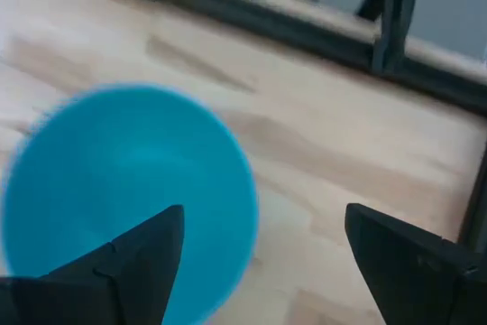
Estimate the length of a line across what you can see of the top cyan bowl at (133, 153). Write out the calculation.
Actual size ≈ 14.6 cm
Edges: (17, 158), (255, 235)
Size in pixels = √((255 − 17)² + (235 − 158)²) = 250 px
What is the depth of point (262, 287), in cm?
23.4
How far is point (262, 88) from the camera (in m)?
0.25
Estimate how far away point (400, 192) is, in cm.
23.9
